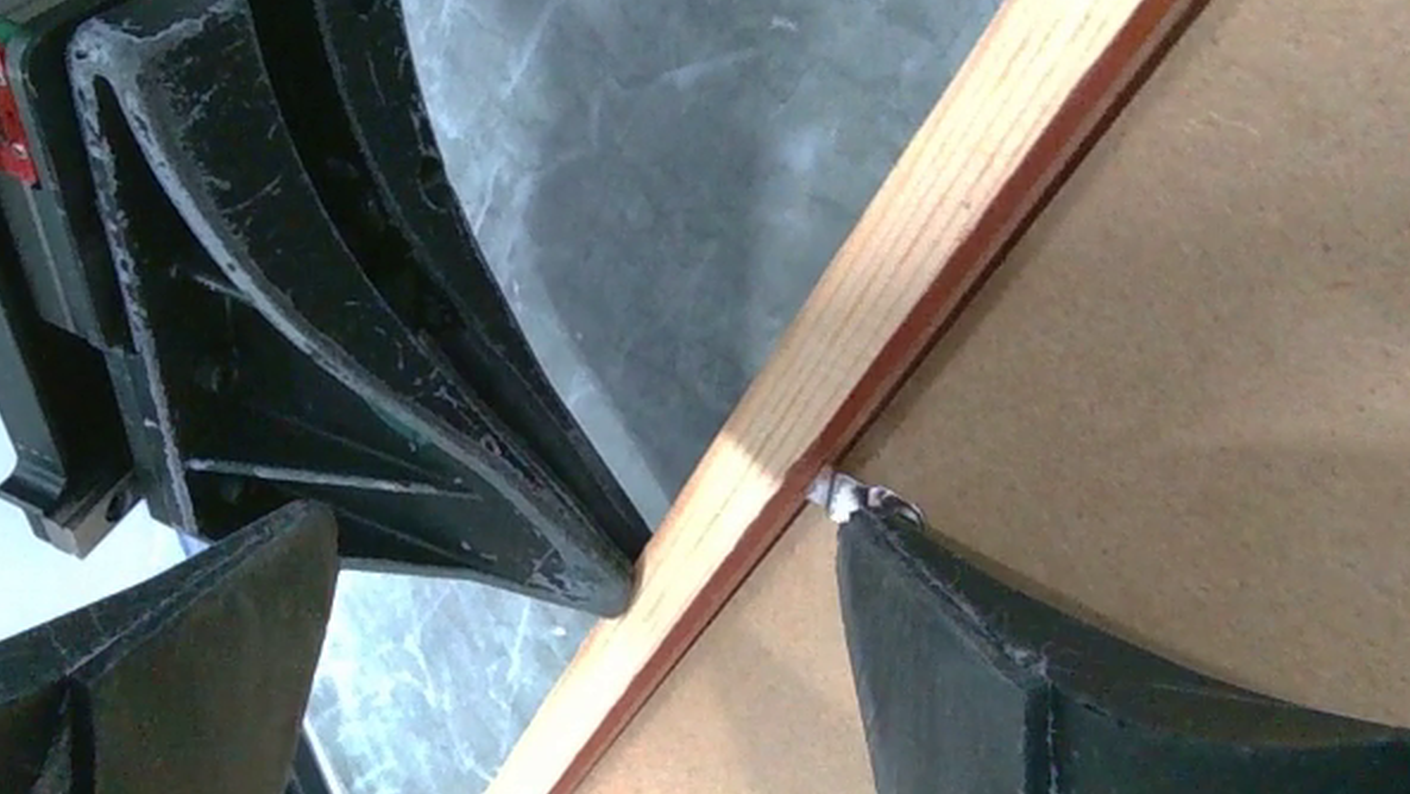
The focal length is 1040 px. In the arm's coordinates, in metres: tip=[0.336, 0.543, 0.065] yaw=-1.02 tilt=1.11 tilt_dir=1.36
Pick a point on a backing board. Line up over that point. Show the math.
Backing board: at (1337, 305)
Going straight down, the gripper lands at: (725, 494)
Offset right in the image ≈ 0.077 m
Offset up in the image ≈ 0.037 m
Image right, in the arm's axes = (cos(yaw), sin(yaw)) = (cos(-1.02), sin(-1.02)) = (0.523, -0.852)
Image up, in the arm's axes = (-sin(yaw), cos(yaw)) = (0.852, 0.523)
Move = offset right × image right + offset up × image up = 0.077 × (0.523, -0.852) + 0.037 × (0.852, 0.523) = (0.072, -0.046) m
Target = tip + move = (0.336, 0.543) + (0.072, -0.046) = (0.408, 0.497) m
Distance to move = √(0.072² + (-0.046)²) = 0.085 m
Lined up before moving (within 0.02 m)? 0.085 ≥ 0.02, so no
